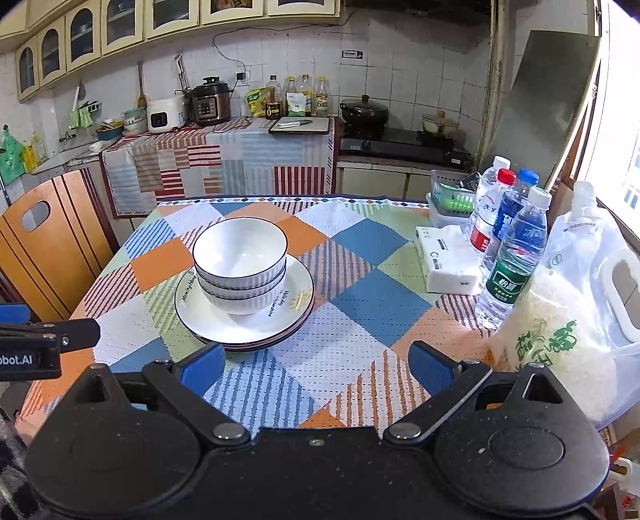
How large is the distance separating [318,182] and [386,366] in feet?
3.992

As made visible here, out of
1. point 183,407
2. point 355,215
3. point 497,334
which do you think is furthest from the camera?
point 355,215

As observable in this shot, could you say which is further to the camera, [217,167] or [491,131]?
[217,167]

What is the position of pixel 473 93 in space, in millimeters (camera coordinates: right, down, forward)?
(907, -1061, 1297)

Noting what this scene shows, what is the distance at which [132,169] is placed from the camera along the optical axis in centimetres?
138.6

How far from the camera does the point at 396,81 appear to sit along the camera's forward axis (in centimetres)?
141.0

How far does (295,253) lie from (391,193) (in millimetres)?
1054

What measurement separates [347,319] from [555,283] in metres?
0.295

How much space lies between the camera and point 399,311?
453mm

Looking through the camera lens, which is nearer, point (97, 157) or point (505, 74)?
point (505, 74)

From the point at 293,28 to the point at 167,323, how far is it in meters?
1.678

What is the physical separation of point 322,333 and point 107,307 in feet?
1.290

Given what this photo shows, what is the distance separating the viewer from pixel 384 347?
0.396 metres

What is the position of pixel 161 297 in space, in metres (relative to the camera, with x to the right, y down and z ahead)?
(-0.270, 0.034, 0.475)

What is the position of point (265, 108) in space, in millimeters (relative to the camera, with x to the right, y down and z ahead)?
(-291, -969, 1497)

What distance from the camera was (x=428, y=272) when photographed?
466mm

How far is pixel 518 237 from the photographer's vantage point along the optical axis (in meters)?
0.324

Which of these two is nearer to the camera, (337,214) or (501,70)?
(337,214)

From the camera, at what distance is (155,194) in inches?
58.63

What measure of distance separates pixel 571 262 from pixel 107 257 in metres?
1.001

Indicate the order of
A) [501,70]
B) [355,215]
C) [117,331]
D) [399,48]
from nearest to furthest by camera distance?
[117,331] < [355,215] < [501,70] < [399,48]

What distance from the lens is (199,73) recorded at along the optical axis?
1403 mm

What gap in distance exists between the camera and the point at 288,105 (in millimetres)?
1478
